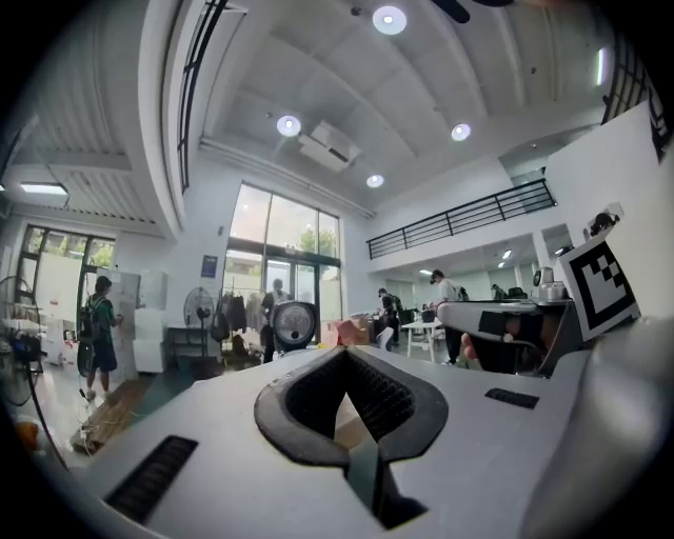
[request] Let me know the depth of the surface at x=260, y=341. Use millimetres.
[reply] about 2951 mm
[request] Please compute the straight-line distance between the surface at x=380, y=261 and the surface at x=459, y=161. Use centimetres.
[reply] about 448.1 cm
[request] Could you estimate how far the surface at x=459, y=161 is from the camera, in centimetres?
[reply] about 399.6 cm
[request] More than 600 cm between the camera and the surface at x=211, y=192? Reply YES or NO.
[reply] NO
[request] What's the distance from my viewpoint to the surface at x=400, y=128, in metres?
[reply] about 3.653 m
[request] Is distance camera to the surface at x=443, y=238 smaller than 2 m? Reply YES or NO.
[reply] NO
